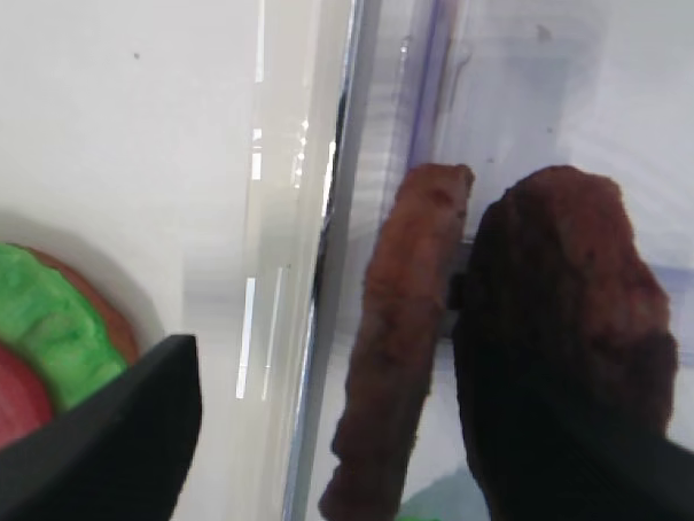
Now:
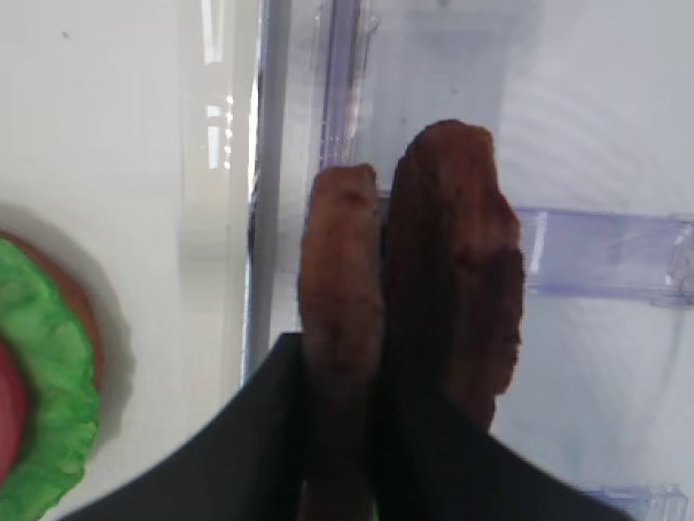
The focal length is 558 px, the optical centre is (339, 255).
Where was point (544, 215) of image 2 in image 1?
hidden
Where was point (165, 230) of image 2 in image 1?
[222, 265]
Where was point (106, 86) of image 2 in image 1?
[172, 109]
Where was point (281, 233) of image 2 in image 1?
[346, 276]
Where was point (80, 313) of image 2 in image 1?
[125, 353]
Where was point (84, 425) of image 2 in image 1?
hidden
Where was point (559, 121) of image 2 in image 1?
[667, 170]
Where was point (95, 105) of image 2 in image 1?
[160, 128]
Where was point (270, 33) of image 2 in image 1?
[352, 60]
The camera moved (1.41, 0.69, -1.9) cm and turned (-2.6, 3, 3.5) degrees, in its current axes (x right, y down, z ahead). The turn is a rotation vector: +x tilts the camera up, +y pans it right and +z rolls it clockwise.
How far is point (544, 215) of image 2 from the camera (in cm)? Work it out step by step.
Match in image 1: hidden, so can't triangulate
Depth ≈ 21.4 cm
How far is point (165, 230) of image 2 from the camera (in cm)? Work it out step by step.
Match in image 1: (222, 265)
Lens distortion: small
With the camera's turn undone = (222, 265) rotated by (2.6, -3, -3.5) degrees = (191, 248)
Parallax in x = 191 - 165 = 26 px
Pixels from centre = 191 - 339 = -148 px
Depth = (focal length × move right - pixels from centre × move ahead) / parallax = (558 × 1.41 - (-148) × (-1.9)) / 26 = (786.78 - 281.2) / 26 = 505.58 / 26 = 19.4 cm
